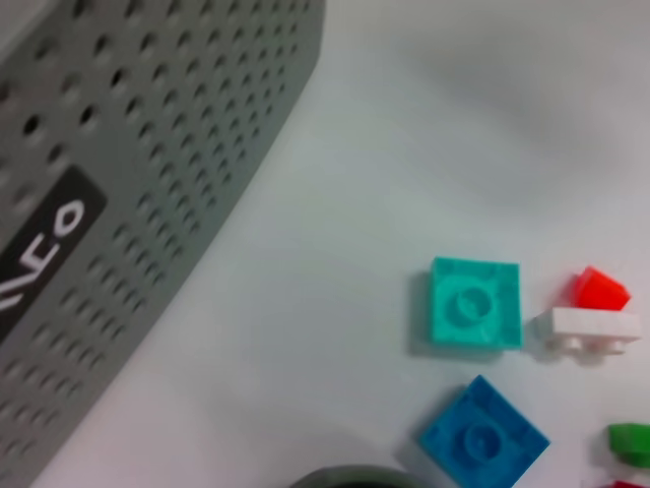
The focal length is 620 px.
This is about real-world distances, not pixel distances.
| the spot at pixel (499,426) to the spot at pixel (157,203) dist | 137 mm. |
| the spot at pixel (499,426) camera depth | 215 mm. |
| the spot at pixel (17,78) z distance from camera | 101 mm. |
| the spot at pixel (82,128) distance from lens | 124 mm. |
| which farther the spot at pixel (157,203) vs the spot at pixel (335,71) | The spot at pixel (335,71). |
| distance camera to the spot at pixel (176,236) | 196 mm. |
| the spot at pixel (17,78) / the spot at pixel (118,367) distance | 134 mm. |
